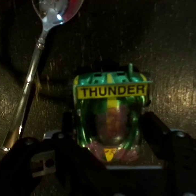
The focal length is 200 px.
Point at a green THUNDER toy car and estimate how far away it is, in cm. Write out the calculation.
Pixel: (111, 114)
Endpoints: (75, 114), (141, 112)
Apparent size = sqrt((141 - 75)^2 + (114 - 112)^2) = 66 px
Actual size: about 4.7 cm
Depth = focal length * actual size / apparent size = 200 * 4.7 / 66 = 14.2 cm
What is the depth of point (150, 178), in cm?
8.9
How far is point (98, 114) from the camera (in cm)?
14.3
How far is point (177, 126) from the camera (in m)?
0.181
